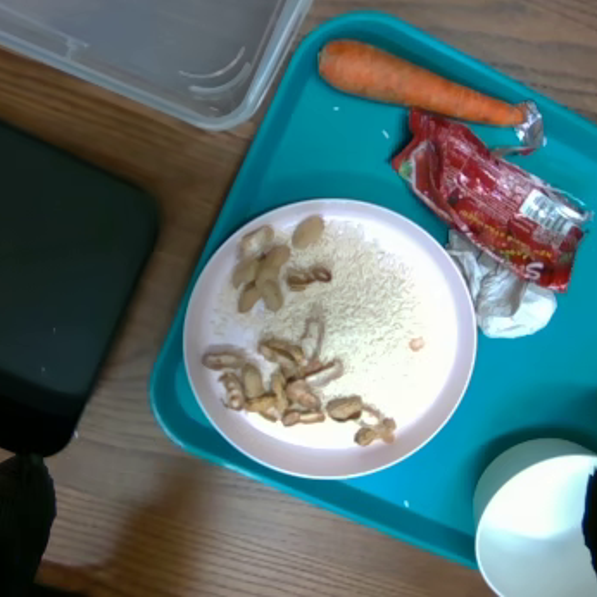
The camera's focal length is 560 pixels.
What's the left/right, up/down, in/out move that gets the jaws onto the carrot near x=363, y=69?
right 24 mm / up 43 mm / forward 269 mm

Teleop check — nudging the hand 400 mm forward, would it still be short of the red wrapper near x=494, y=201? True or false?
false

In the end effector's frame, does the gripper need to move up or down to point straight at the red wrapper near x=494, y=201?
down

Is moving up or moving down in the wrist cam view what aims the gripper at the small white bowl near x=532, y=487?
down

